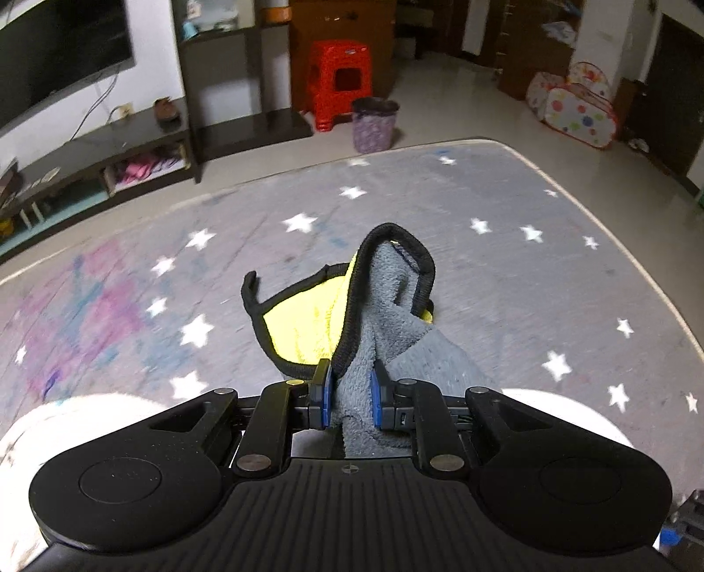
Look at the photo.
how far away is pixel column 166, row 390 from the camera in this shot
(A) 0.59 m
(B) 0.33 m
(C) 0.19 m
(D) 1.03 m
C
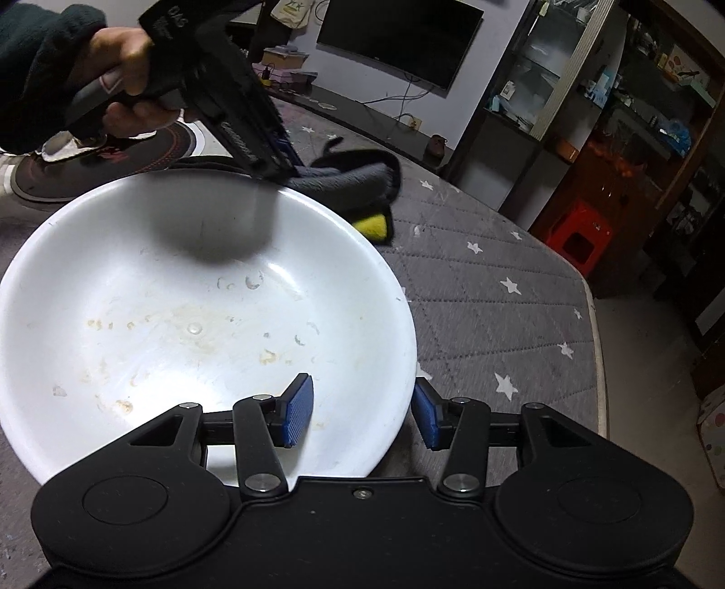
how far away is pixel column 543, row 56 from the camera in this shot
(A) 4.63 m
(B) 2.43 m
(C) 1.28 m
C
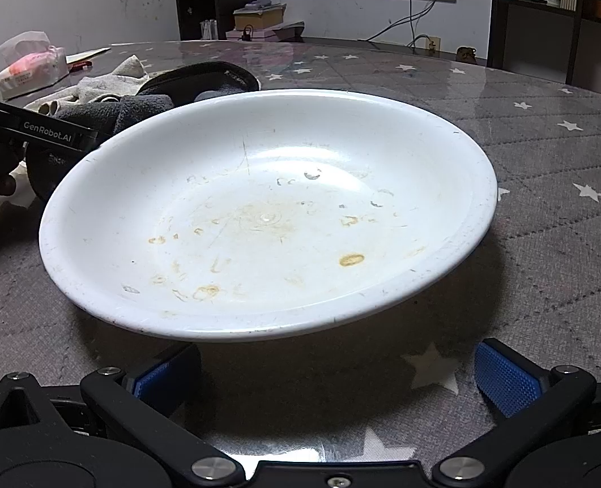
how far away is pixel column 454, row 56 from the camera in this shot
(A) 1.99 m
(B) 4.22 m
A
